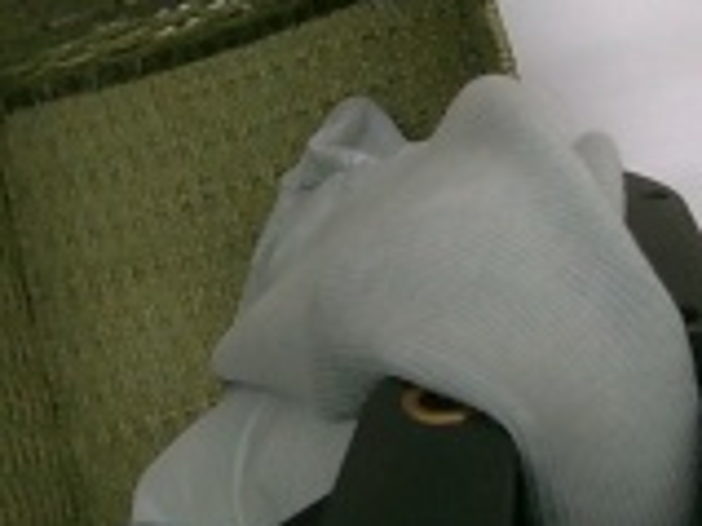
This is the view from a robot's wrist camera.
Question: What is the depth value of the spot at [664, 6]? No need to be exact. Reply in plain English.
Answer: The camera sees the spot at [664, 6] at a depth of 482 mm.

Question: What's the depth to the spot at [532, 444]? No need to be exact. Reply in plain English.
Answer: From where the picture was taken, the spot at [532, 444] is about 74 mm away.

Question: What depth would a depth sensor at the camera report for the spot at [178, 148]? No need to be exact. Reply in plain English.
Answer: The spot at [178, 148] is at a depth of 504 mm.

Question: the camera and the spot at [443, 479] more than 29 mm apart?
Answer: Yes

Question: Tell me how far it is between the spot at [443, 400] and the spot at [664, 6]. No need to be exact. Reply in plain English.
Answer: As the crow flies, the spot at [443, 400] to the spot at [664, 6] is 457 mm.

